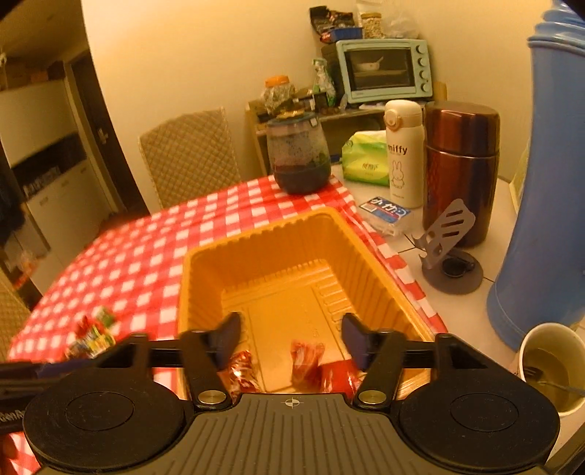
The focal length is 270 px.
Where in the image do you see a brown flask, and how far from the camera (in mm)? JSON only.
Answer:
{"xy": [461, 164], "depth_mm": 281}

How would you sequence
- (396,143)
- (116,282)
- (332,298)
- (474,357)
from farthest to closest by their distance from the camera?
(116,282)
(396,143)
(332,298)
(474,357)

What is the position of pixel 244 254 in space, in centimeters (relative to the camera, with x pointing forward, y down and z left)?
(36.3, 0.3, 6.3)

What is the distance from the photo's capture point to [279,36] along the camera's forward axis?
103.6 centimetres

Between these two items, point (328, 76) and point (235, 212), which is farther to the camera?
point (328, 76)

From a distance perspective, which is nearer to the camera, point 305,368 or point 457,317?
point 305,368

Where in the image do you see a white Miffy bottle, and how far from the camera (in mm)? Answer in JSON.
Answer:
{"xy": [402, 154], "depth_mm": 390}

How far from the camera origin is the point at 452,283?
0.976ft

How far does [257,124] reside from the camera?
1.04 m

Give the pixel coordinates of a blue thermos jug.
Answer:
(548,183)

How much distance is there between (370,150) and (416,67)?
0.84m

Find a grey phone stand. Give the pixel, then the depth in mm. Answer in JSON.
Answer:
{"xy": [446, 249], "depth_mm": 271}

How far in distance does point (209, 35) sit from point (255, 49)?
0.811 ft

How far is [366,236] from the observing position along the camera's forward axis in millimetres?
390

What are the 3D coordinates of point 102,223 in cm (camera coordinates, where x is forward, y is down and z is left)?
(252.3, -33.0, 210.6)

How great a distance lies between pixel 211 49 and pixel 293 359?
54.98 inches

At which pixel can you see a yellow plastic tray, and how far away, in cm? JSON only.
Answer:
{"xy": [263, 234], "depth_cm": 36.0}

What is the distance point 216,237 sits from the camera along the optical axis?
0.49 m

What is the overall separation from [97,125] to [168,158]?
2319mm

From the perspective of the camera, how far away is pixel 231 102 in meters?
1.20

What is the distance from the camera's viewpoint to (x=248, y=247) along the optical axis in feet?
1.18

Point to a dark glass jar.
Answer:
(296, 154)

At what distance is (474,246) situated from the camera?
338mm
